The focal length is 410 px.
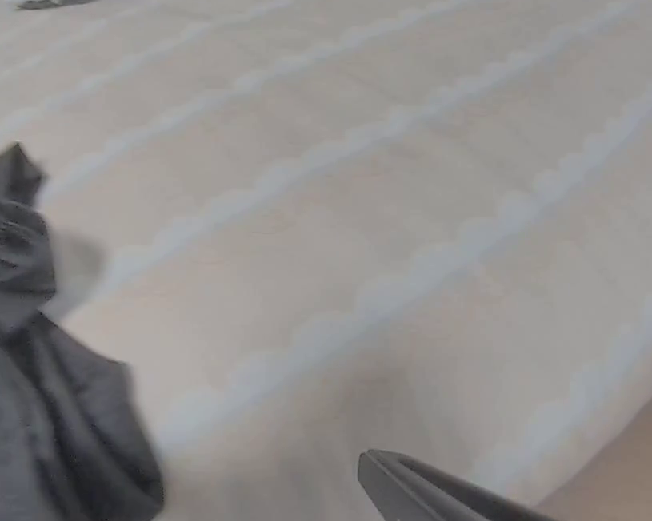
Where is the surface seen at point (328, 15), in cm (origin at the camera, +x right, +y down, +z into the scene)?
(1.2, -17.4, 28.4)

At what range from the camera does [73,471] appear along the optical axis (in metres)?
0.115

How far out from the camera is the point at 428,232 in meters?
0.191

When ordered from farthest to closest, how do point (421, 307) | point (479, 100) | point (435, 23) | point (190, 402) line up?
1. point (435, 23)
2. point (479, 100)
3. point (421, 307)
4. point (190, 402)

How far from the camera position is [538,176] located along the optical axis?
0.215m

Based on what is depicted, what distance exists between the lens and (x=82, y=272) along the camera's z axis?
0.550 ft

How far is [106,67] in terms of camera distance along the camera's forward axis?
0.813 feet

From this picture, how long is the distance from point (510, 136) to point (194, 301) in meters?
0.187

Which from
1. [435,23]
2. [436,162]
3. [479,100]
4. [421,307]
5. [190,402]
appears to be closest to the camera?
[190,402]

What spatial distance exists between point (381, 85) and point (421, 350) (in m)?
0.155

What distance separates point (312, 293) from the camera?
0.563ft

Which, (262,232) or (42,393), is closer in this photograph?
(42,393)

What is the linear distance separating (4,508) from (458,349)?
17.6 centimetres

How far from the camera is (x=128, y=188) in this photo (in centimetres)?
19.4

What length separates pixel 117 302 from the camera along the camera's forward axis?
162 millimetres

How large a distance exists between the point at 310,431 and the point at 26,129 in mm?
247

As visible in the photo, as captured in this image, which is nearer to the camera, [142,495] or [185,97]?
[142,495]

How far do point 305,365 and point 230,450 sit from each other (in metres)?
0.041

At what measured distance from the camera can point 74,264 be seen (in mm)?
169

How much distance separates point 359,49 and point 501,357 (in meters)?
0.199

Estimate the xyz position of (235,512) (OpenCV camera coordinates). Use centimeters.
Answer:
(-2.5, 8.7, 12.9)

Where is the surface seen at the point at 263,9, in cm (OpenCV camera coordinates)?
(-3.5, -18.8, 28.8)

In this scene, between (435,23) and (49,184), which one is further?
(435,23)
